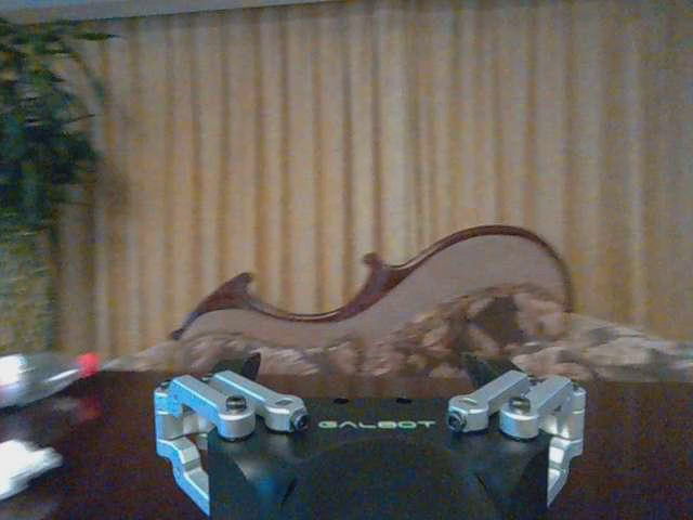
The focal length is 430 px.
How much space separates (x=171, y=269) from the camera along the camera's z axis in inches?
97.67

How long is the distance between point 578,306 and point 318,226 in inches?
57.19

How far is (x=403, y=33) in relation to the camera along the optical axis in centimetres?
225.7

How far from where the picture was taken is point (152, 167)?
8.055ft

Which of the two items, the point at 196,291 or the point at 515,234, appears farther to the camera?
the point at 196,291

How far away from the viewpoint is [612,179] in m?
2.202

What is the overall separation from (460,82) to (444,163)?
17.26 inches

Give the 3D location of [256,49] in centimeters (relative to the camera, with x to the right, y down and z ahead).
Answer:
(-48.7, -120.2, 236.6)

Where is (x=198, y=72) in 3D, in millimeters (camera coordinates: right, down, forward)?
(-824, -1093, 2407)

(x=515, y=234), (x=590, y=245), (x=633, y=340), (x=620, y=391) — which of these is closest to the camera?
(x=620, y=391)

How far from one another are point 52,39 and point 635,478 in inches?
96.24

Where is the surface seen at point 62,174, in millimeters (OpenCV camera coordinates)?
(-1332, -419, 1991)

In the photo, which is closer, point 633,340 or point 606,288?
point 633,340

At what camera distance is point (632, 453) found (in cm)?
39.6

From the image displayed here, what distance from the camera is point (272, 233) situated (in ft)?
7.797

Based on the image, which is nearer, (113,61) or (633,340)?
(633,340)

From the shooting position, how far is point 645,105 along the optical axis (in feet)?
7.114

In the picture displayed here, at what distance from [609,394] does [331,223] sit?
74.06 inches

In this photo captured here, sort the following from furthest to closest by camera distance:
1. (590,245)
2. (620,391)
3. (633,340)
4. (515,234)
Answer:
(590,245)
(515,234)
(633,340)
(620,391)

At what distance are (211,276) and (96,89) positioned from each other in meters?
1.111

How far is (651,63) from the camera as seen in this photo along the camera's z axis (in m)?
2.167

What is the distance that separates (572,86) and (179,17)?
2207 mm

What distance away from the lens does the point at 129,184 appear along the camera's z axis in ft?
8.109
